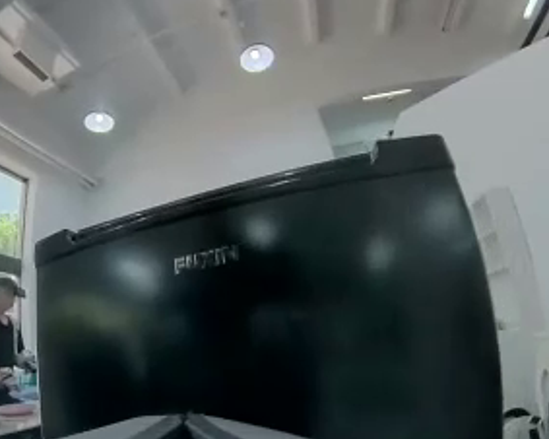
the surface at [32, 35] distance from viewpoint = 289 cm.
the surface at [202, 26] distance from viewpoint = 453 cm.
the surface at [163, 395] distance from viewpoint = 18 cm.
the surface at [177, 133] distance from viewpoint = 548 cm.
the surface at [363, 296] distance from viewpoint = 20 cm.
